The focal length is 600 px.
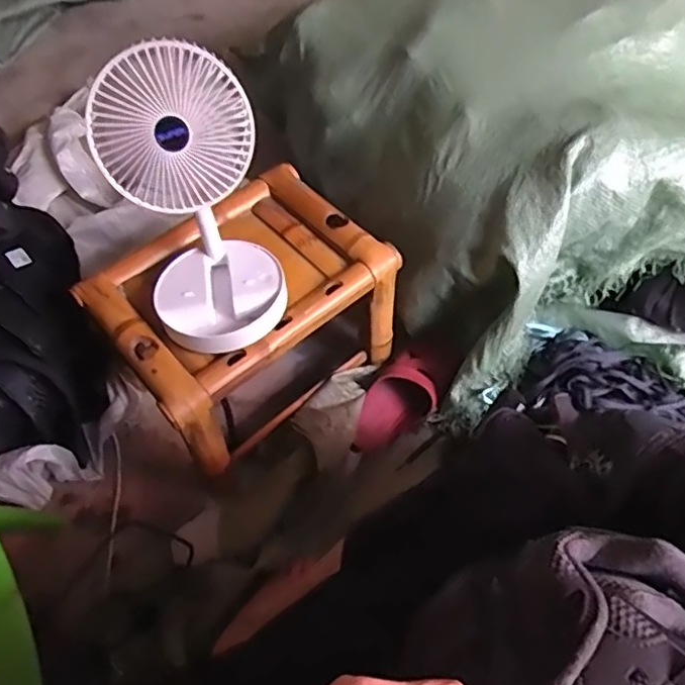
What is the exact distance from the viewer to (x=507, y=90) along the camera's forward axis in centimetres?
83.9

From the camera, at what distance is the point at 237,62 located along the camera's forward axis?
1253mm

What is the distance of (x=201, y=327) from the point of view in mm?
731

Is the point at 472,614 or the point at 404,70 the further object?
the point at 404,70

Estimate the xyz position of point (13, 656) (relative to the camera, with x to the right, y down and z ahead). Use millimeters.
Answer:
(-289, 276, 504)

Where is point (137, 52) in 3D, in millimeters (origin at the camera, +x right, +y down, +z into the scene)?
(-191, -270, 556)

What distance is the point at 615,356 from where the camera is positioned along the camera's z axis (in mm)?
866

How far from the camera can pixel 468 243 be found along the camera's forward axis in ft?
2.621

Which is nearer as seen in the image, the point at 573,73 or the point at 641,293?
the point at 573,73

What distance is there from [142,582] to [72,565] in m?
0.114

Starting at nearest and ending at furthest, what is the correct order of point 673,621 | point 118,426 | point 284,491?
point 673,621 < point 284,491 < point 118,426

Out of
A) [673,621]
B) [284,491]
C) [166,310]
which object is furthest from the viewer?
[284,491]

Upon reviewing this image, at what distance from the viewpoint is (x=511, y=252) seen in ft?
2.456

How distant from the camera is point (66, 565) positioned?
0.810m

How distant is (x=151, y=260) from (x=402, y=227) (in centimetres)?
37.3

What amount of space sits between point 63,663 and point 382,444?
511 millimetres

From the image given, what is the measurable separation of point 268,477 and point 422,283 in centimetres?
34.8

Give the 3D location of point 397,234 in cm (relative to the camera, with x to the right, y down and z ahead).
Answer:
(8.2, -16.4, 93.6)

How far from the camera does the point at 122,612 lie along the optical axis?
76.0cm

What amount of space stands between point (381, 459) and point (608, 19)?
685 mm

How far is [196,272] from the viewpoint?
2.511 feet

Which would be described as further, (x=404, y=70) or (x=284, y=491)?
(x=404, y=70)

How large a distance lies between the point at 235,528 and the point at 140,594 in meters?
0.150
